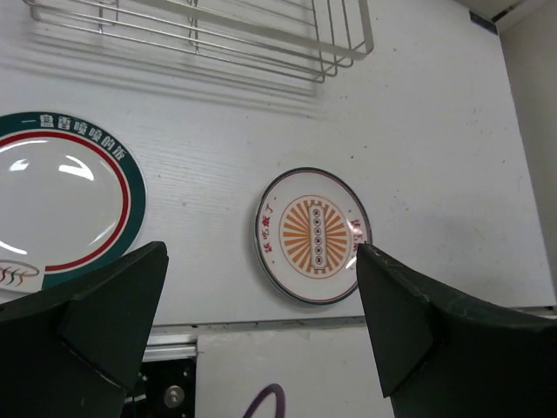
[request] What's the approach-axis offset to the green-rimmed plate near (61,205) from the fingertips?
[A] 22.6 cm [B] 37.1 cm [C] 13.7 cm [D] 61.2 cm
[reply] C
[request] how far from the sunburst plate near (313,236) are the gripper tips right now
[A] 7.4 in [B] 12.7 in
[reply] B
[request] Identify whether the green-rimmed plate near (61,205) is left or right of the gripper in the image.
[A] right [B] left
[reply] B
